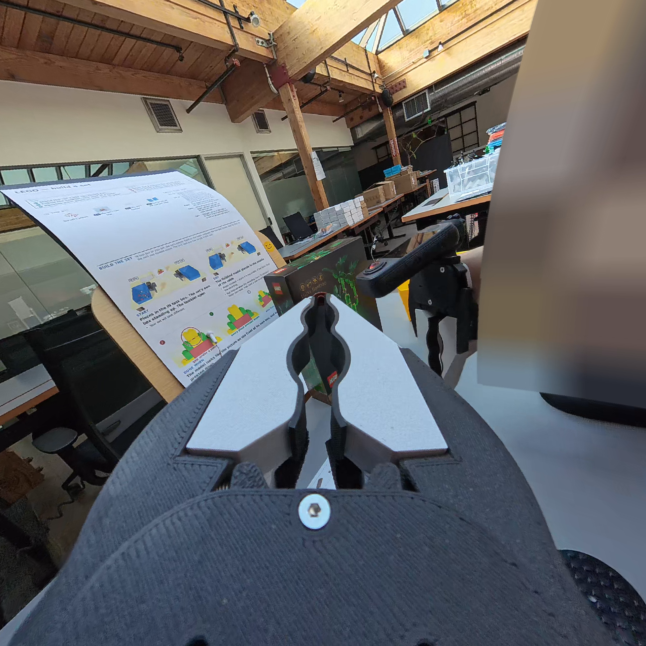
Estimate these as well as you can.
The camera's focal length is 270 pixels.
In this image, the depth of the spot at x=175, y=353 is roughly 39.3 centimetres.
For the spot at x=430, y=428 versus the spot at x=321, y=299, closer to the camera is the spot at x=430, y=428.
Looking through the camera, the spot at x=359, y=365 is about 8.9 centimetres away.
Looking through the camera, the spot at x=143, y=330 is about 37.7 centimetres away.
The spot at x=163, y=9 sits 270.7 centimetres from the camera.
